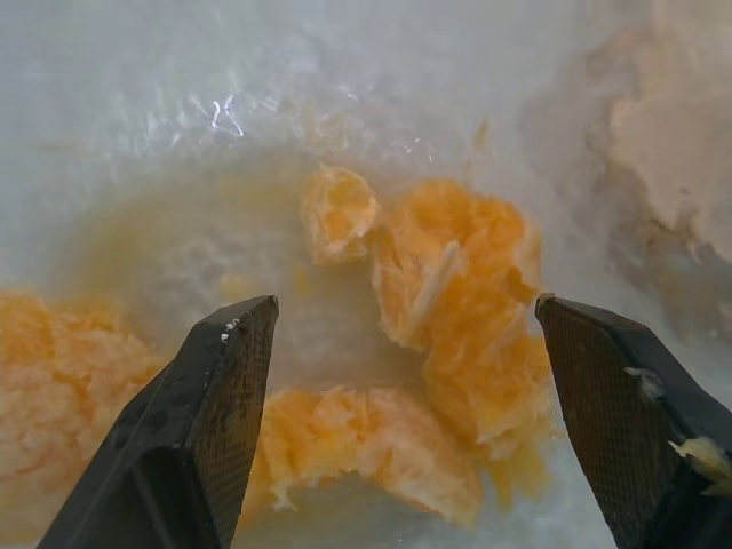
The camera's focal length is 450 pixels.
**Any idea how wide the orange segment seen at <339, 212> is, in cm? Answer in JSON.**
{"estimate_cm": 1.9}

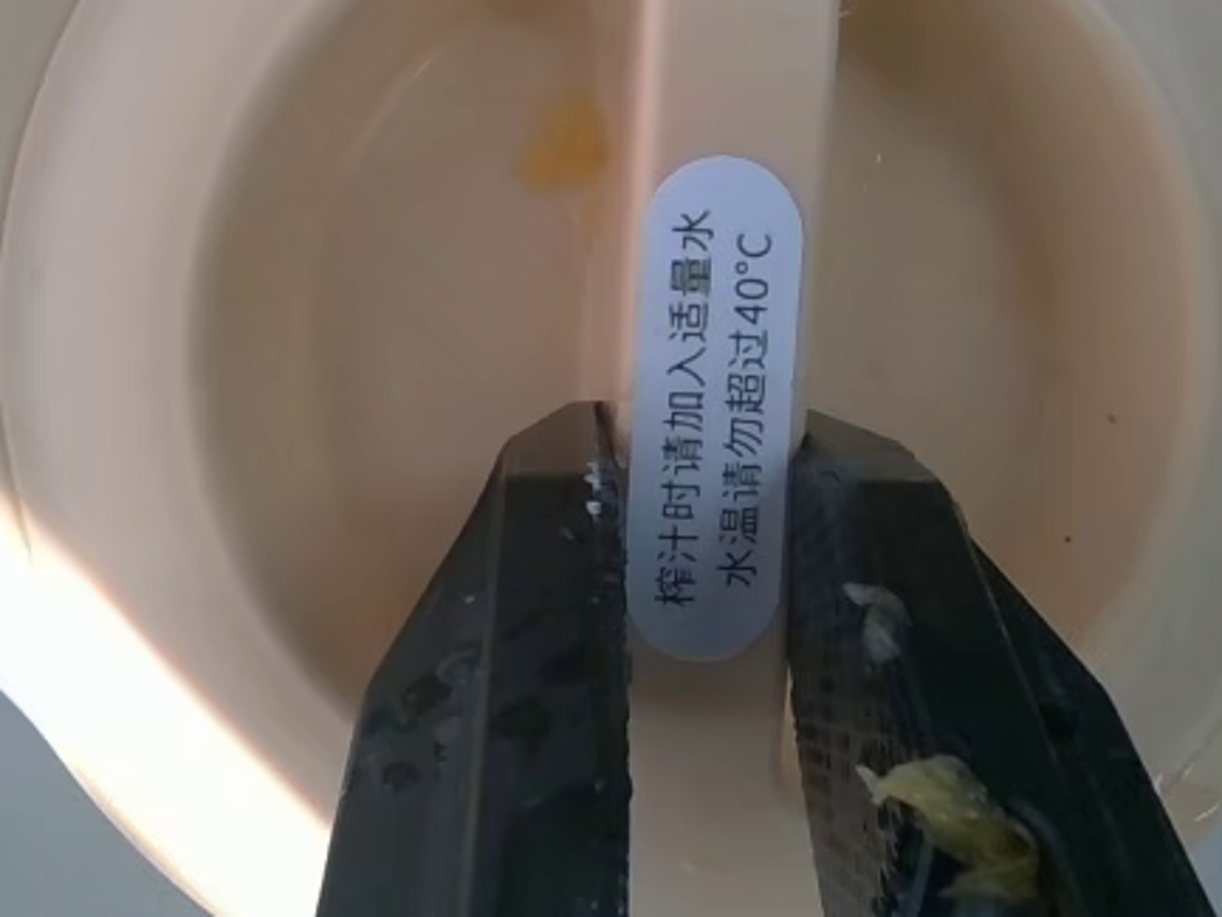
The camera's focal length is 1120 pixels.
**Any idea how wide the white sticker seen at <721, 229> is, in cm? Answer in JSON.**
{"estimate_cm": 1.2}

